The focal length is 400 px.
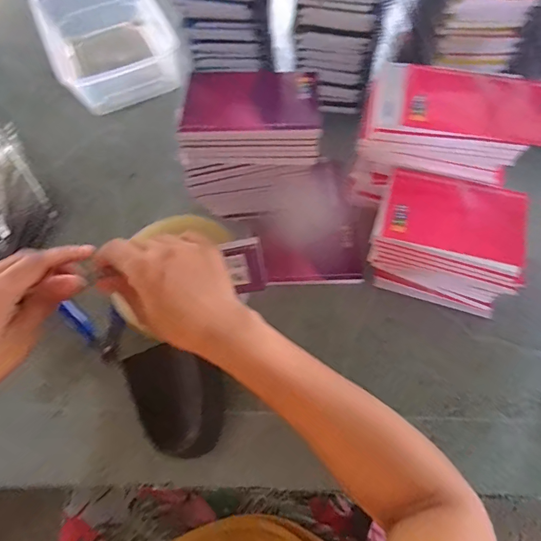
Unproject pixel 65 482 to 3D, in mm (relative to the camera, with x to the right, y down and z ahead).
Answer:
(-188, 196, 417)

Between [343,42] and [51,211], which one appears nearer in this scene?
[343,42]

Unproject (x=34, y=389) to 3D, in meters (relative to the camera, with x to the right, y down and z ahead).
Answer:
(-0.238, 0.119, 0.453)

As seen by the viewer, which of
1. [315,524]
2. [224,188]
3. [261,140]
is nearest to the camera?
[261,140]

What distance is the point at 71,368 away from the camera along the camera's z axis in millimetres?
450

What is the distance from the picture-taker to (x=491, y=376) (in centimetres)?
39.2

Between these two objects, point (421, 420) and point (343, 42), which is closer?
point (421, 420)

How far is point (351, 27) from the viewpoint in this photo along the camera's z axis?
0.426 m

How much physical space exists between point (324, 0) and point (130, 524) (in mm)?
646

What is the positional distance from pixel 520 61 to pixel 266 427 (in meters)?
0.481

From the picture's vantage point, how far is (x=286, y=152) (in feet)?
1.247

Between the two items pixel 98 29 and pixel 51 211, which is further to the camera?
pixel 98 29

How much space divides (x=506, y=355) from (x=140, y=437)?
37.7 centimetres

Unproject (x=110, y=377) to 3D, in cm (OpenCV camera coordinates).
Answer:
(-15.9, 10.6, 43.9)

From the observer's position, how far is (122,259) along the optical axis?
302mm

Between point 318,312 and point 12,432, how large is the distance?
0.325m

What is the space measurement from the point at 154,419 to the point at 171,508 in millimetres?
221

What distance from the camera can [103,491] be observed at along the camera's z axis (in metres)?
0.564

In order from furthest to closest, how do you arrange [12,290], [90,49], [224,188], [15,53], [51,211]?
[15,53], [90,49], [51,211], [224,188], [12,290]

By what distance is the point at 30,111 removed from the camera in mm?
619

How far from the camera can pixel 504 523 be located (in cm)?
103.3

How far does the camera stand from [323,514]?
19.14 inches

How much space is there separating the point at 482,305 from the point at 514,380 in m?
0.080
